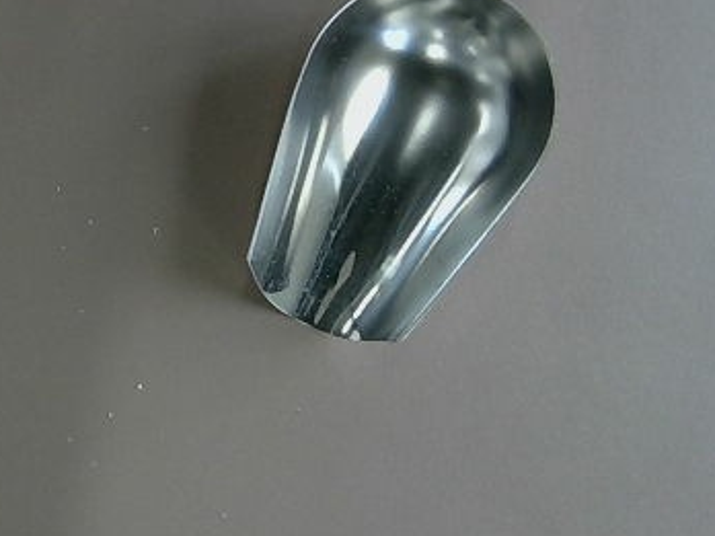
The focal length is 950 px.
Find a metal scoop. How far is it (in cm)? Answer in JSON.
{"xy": [418, 128], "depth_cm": 37.6}
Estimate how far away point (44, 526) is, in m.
0.381
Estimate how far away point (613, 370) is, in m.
0.391
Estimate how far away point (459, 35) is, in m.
0.371
